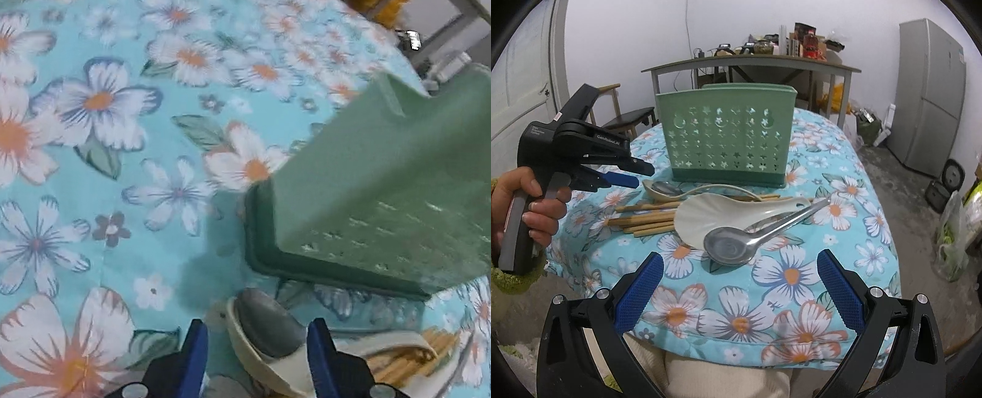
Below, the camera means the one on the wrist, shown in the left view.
Judge whether point x=484, y=280 lies more than 20 cm away from the camera.
Yes

Depth order question: does the metal spoon at x=272, y=327 come after point x=425, y=9 going away from the camera?
No

Which is closer to the camera if you compare the small ceramic spoon at x=253, y=349 and point x=445, y=132?
Point x=445, y=132

Answer this for the image: point x=222, y=98 closer to the camera than point x=82, y=211?
No

How distant is point x=222, y=98 from the small ceramic spoon at x=253, y=349, in centimeters?
Approximately 16.2 cm

depth of point x=149, y=73
Measure in centimeters.
Approximately 20.2 cm

